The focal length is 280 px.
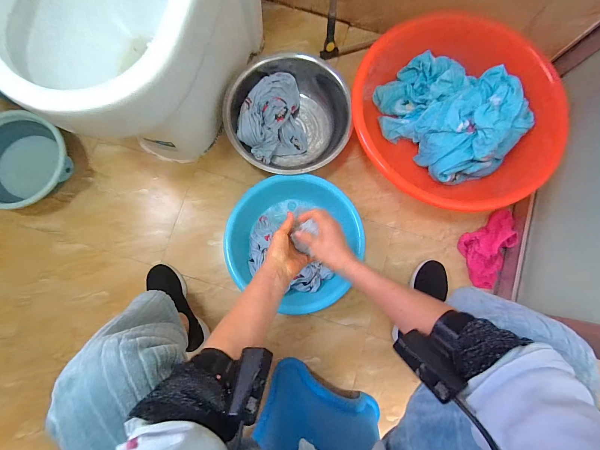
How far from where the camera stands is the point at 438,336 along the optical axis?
31.6cm

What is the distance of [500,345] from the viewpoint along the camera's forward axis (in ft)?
0.901

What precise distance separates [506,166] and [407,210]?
290 mm

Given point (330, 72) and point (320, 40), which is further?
point (320, 40)

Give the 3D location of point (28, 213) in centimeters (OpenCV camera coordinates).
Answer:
(-81.8, -3.5, 84.1)

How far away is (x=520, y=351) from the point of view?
0.272m

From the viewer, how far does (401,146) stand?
829 mm

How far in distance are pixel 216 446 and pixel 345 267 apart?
0.255 metres

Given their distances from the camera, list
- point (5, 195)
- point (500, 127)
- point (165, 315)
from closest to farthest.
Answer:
point (165, 315), point (500, 127), point (5, 195)

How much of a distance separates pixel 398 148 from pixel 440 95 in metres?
0.172

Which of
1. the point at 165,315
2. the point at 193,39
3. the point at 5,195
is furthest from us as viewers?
the point at 5,195

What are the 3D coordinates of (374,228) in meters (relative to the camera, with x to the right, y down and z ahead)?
(0.213, 0.011, 0.802)

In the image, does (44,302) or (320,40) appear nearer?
(44,302)

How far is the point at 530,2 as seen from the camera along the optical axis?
71.3 centimetres

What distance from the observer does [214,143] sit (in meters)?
0.829

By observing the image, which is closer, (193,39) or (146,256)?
(193,39)

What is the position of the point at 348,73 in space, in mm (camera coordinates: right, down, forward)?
(160, -507, 933)

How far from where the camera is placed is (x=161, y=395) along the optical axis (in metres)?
0.275

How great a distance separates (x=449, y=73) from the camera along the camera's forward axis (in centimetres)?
77.0

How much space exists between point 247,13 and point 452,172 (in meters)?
0.696

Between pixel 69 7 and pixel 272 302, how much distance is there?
705mm

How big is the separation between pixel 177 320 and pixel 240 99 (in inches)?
23.12

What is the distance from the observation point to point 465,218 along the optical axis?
32.44 inches
